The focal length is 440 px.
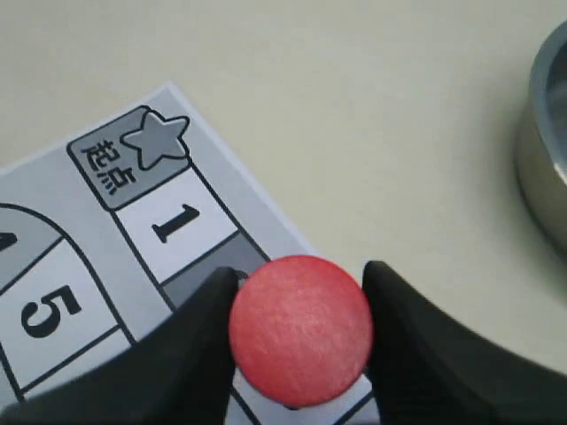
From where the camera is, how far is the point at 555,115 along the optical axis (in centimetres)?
24.4

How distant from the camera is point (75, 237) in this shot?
0.21 meters

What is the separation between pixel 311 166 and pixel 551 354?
0.14m

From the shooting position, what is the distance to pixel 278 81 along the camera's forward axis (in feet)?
0.86

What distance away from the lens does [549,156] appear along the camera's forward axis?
0.19 meters

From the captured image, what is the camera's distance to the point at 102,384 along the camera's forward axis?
63 millimetres

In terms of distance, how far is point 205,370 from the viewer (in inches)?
3.14

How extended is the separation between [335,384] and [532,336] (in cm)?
13.8

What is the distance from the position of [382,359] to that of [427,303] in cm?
1.8

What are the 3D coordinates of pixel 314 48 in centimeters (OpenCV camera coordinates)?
(2.0, -9.3, 27.7)

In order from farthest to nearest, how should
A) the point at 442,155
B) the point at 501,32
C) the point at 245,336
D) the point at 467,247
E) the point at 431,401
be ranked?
the point at 501,32 → the point at 442,155 → the point at 467,247 → the point at 245,336 → the point at 431,401

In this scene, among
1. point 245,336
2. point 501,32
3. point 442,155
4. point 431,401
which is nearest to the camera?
point 431,401

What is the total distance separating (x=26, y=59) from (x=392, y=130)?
22.0cm

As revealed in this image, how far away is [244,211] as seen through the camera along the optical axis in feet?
0.71

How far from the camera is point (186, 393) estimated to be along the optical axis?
0.07m

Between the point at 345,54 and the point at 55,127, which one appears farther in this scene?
the point at 345,54

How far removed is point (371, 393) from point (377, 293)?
99mm

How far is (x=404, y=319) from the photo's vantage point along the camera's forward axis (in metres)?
0.08

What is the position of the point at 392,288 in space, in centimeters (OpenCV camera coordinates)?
(2.4, 2.1, 9.8)

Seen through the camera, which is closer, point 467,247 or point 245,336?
point 245,336

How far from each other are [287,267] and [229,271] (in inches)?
0.63

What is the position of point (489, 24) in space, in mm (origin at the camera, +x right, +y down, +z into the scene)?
(138, -114, 294)
